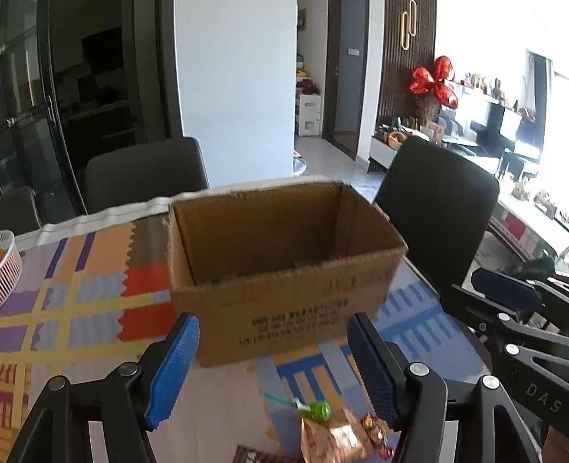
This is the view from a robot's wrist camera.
Estimate the distance between the camera and the point at (x=74, y=121). (in metres)
Answer:
about 2.278 meters
Depth of the point at (x=130, y=344) from the viewer (metres)?
Answer:
about 0.297 meters
Where along the depth axis is the point at (x=476, y=209), counting from the camera (metres)?
Answer:
about 0.586 meters
Give the depth of the point at (x=476, y=220) relative to the camera. (in metres)
Answer:
about 0.586 meters
Range to the point at (x=96, y=79) (metres)?
Answer:
about 2.322 meters
what is distance between the point at (x=96, y=79) and the point at (x=130, y=344)
(in metres)
Answer:
about 3.609 meters
depth of the point at (x=217, y=432)
(in metres)
Answer:
about 0.219 meters
Next, the distance between the point at (x=335, y=445) and the point at (x=217, y=432). (in metres)
Answer:
about 0.127 meters
